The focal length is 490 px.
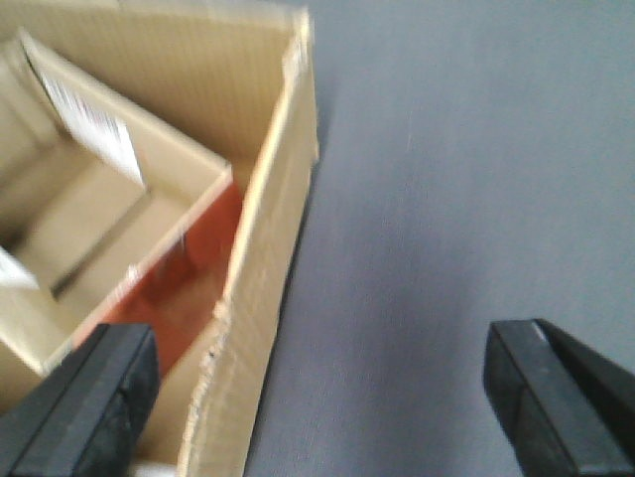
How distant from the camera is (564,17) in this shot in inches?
25.13

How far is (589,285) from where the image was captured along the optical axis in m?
0.455

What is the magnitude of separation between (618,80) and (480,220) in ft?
0.870

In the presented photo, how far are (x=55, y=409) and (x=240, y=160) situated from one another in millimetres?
369

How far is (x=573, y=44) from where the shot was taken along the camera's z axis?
0.613 meters

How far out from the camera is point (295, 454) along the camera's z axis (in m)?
0.390

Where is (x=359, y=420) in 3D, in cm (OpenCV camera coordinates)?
(3.4, 16.0, 39.9)

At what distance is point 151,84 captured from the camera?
43.6cm

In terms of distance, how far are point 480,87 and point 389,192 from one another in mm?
184

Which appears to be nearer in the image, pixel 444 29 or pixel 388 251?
pixel 388 251

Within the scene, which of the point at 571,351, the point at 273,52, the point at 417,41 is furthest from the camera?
the point at 417,41

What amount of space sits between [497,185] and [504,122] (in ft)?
0.283

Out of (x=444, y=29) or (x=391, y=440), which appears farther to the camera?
(x=444, y=29)

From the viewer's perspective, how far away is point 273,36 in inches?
13.52

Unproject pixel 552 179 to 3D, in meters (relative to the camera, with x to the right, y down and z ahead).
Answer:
(0.243, -0.045, 0.514)

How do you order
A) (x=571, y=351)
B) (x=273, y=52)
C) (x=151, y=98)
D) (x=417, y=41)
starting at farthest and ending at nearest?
1. (x=417, y=41)
2. (x=151, y=98)
3. (x=273, y=52)
4. (x=571, y=351)

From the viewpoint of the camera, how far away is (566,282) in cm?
45.6

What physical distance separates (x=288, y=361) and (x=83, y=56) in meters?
0.290

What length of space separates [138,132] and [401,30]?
0.409 m

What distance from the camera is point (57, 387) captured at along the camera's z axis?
0.276 feet

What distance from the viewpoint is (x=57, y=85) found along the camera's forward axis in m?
0.363

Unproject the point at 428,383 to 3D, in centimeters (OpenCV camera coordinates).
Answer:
(9.2, 13.3, 41.1)

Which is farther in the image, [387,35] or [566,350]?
[387,35]
